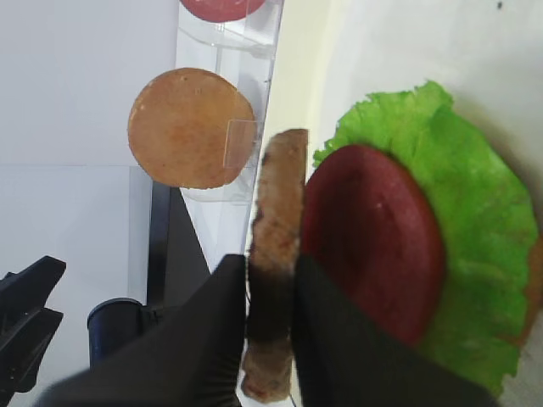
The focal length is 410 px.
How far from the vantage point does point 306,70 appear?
241 mm

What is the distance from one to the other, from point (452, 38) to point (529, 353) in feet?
0.348

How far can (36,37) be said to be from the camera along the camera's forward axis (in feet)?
2.173

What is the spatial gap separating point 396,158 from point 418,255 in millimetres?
36

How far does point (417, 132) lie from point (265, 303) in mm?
75

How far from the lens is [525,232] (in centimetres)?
10.7

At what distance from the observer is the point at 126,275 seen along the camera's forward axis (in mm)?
988

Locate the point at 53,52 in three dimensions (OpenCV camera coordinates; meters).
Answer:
(-0.358, -0.224, 0.678)

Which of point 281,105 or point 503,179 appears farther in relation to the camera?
point 281,105

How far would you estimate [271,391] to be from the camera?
0.111 metres

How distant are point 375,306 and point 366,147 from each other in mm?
57

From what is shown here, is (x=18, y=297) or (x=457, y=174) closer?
(x=457, y=174)

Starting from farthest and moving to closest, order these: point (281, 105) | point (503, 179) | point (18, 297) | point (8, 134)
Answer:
1. point (8, 134)
2. point (18, 297)
3. point (281, 105)
4. point (503, 179)

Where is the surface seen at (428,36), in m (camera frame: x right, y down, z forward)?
(0.059, -0.059, 0.159)

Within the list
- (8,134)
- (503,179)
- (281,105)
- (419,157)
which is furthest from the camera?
(8,134)

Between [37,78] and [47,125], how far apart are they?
0.081 m

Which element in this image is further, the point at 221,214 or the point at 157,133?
the point at 221,214

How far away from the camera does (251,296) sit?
108 mm

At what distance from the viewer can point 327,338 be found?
0.244 feet

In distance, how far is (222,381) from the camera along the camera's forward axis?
0.257 ft

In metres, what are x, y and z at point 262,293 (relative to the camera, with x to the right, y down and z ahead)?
(-0.003, 0.027, 0.107)

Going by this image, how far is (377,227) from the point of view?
0.481 ft

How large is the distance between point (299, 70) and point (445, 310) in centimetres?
16.1
